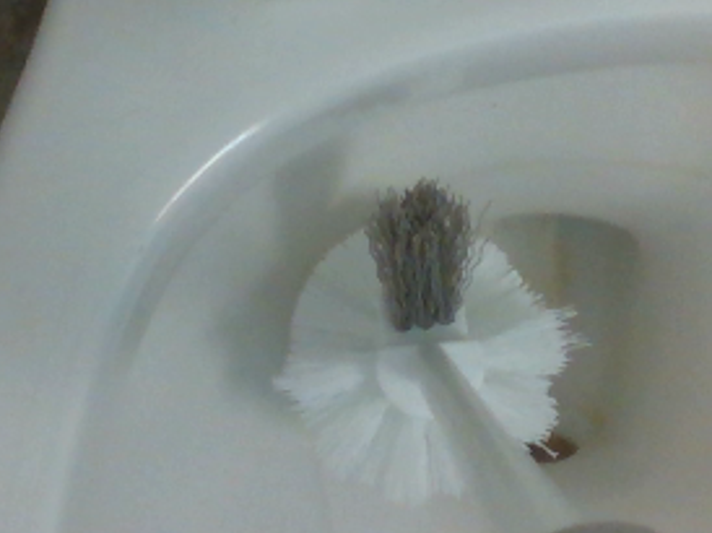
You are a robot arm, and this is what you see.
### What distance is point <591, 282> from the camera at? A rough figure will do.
59 centimetres

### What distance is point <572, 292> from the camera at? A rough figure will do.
60 centimetres

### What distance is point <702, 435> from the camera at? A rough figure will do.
54 centimetres

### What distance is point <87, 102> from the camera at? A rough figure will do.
33 centimetres

